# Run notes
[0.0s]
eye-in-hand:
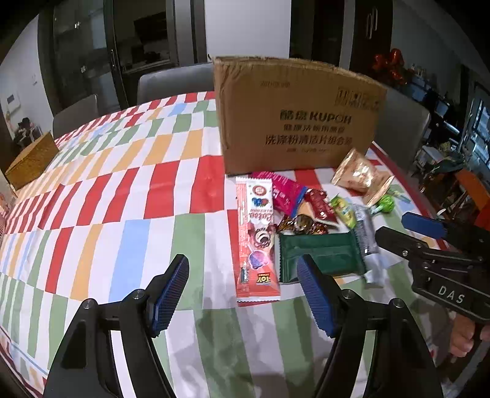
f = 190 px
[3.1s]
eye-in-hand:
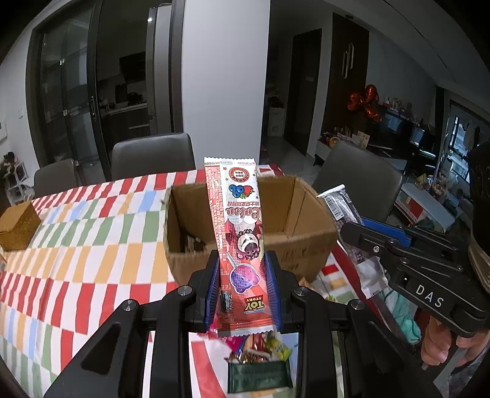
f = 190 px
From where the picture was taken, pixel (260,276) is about 10.9 cm away.
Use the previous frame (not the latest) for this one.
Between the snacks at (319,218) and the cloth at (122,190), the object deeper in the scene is the cloth.
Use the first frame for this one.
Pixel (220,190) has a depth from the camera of 24.1 cm.
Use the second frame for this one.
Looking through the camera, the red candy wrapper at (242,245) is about 11.2 cm away.
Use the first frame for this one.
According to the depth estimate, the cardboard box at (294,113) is 19.2 cm from the camera.
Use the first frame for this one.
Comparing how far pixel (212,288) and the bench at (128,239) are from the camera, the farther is the bench at (128,239).
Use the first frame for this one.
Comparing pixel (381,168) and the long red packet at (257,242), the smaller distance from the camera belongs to the long red packet at (257,242).
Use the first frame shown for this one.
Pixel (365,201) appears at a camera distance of 22.0 cm.
